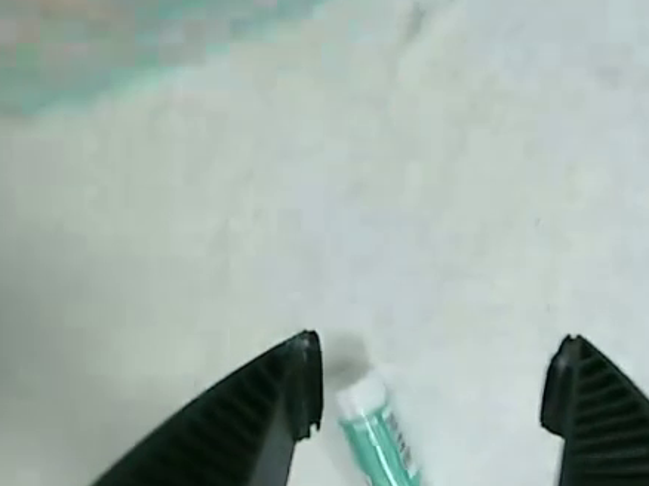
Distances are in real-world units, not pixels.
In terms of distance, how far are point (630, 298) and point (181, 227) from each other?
0.575 ft

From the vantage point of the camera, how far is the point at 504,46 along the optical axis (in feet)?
0.78

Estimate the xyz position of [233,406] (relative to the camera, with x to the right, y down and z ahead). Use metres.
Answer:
(-0.015, 0.027, 0.110)

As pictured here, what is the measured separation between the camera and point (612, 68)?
0.24m

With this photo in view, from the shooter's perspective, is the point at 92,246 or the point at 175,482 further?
the point at 92,246

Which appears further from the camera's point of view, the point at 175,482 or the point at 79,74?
the point at 79,74

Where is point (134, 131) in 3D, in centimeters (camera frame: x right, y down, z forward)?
(-6.6, -3.9, 23.6)

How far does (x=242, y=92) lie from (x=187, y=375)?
104 millimetres

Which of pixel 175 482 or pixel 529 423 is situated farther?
pixel 529 423

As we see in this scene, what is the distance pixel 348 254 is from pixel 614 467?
165 mm

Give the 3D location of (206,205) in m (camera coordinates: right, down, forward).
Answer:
(-0.042, -0.013, 0.240)

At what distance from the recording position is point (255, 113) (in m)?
0.24

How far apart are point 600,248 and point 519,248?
33mm

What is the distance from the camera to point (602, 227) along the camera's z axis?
256 millimetres

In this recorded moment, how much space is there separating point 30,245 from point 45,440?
0.241ft

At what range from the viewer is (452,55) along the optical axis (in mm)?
237

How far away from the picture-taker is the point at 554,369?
0.396 feet

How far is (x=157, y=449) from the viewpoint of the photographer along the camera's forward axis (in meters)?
0.10

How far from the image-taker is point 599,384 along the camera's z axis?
0.11 m

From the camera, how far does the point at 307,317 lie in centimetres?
25.0

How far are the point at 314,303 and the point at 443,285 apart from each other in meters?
0.05
